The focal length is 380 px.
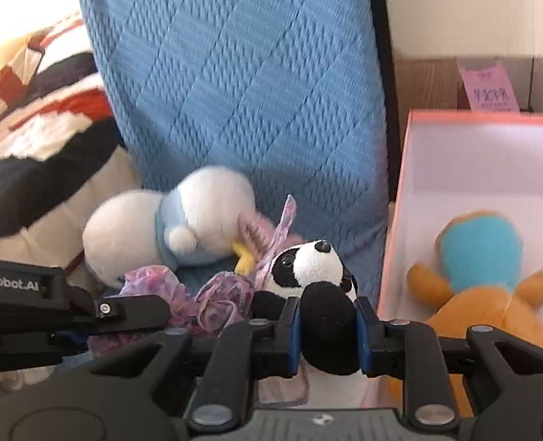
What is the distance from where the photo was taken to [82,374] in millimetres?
67

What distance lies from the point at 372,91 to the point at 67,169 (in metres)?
0.418

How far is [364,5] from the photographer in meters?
0.304

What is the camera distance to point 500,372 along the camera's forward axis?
63 mm

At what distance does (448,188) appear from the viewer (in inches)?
16.73

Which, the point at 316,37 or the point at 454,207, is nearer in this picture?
the point at 316,37

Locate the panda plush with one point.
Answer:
(309, 272)

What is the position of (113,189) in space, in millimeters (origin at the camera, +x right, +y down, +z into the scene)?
(-237, -45, 532)

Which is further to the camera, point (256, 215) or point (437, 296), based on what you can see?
point (256, 215)

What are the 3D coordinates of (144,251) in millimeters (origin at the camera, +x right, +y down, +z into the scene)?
(-142, 34, 407)

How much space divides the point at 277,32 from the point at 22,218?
0.387m

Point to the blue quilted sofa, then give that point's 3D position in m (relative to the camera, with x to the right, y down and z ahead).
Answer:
(237,68), at (-0.041, -0.165, 0.390)

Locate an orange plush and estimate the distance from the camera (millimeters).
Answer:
(482,287), 251 millimeters

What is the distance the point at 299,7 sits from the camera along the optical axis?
12.76 inches

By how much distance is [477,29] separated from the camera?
1.069 feet

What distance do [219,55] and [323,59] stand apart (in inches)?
4.67

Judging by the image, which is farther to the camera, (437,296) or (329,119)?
(329,119)

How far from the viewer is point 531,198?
1.265 ft

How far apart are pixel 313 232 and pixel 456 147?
7.68 inches

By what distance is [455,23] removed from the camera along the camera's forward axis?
0.329 meters
